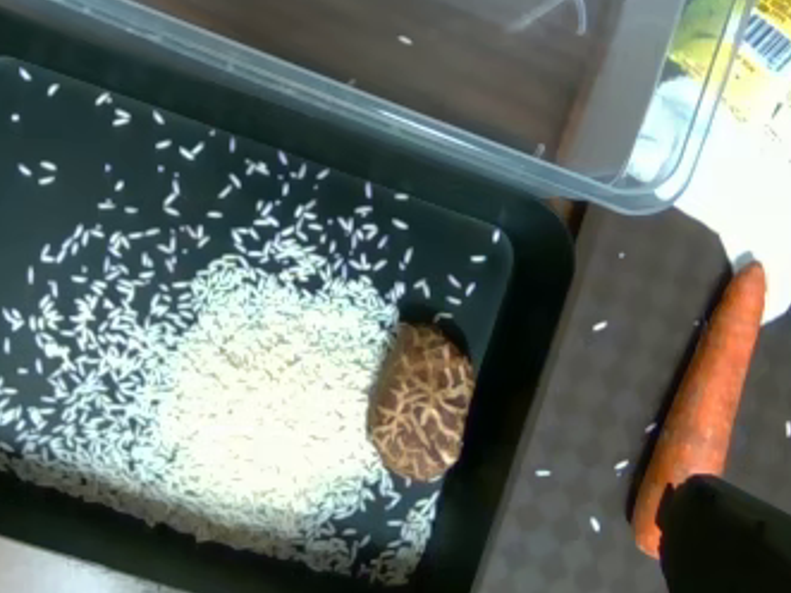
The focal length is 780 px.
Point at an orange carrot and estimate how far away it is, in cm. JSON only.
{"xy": [703, 412], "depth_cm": 33.3}
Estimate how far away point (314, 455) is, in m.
0.33
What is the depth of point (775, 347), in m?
0.36
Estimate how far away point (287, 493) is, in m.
0.33
